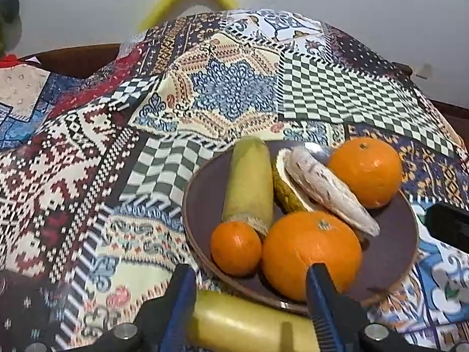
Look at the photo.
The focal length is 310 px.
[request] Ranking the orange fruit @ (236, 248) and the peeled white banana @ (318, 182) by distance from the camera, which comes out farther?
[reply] The peeled white banana
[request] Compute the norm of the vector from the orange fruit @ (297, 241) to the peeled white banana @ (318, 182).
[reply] About 6.2 centimeters
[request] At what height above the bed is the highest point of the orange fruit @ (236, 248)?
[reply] About 4.1 centimeters
